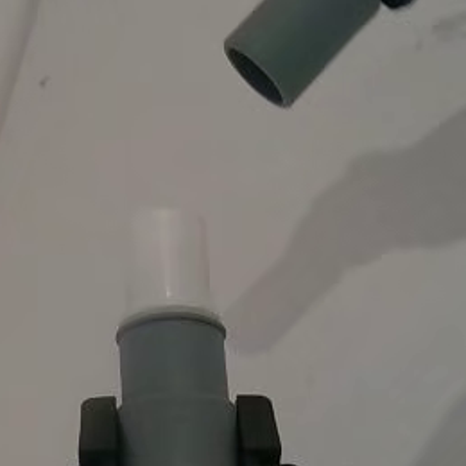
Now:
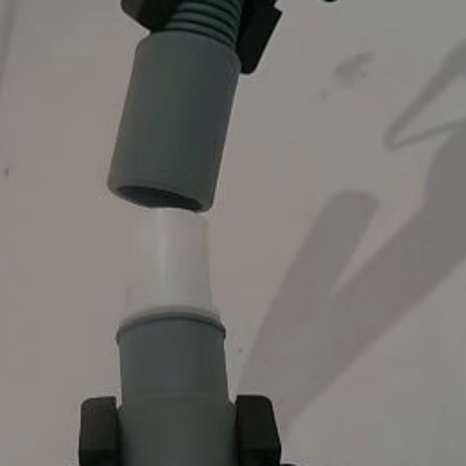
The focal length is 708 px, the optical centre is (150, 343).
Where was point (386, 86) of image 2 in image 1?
out of view
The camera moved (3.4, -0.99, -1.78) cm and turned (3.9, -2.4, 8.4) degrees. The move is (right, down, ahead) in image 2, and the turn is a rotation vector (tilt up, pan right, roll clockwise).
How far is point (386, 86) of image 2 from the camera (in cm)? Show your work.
In image 1: out of view, so can't triangulate
Estimated depth ≈ 36.2 cm
